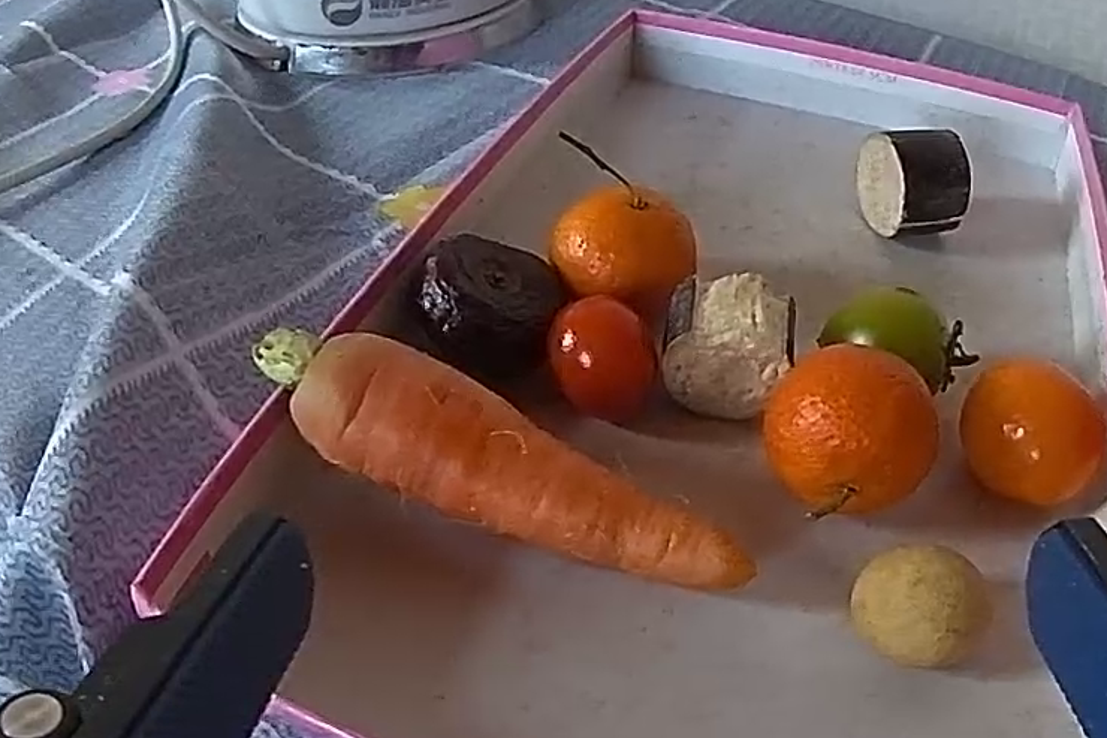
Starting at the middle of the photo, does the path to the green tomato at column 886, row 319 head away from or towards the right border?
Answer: towards
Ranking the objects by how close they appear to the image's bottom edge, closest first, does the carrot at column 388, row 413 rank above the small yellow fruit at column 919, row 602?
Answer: no
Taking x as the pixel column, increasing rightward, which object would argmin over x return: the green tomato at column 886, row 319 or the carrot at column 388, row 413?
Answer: the carrot
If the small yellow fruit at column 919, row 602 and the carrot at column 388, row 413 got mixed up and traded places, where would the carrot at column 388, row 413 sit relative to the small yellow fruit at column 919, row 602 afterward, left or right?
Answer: right
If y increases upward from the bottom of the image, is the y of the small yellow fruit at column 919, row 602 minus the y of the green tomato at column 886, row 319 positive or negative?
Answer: negative
